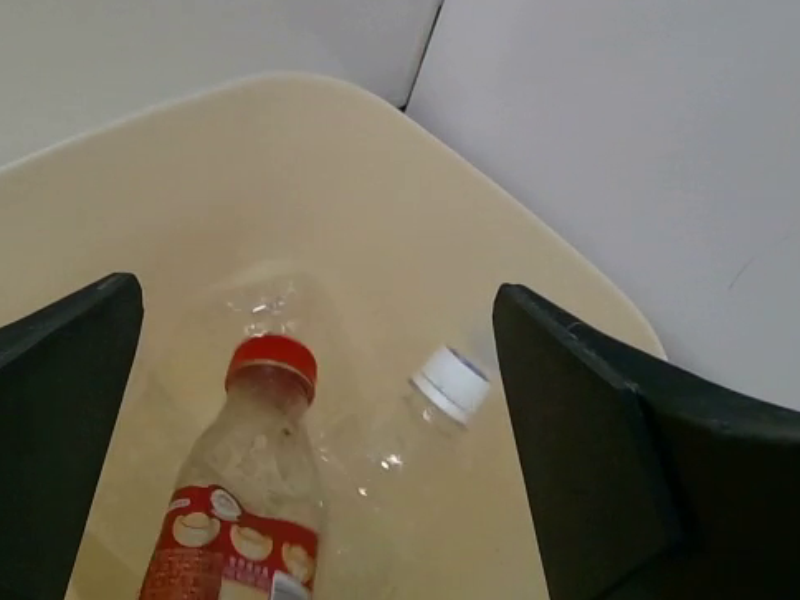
Input: How much more forward travel do the fingers need to be level with the bin at (60, 176)?
[a] 0.334 metres
[b] 0.034 metres
[c] 0.073 metres
[d] 0.156 metres
Output: c
Input: How far must the arm move sideways so the gripper is aligned with the bin at (60, 176)?
[a] 0.092 metres to the left
[b] 0.092 metres to the right
Output: a
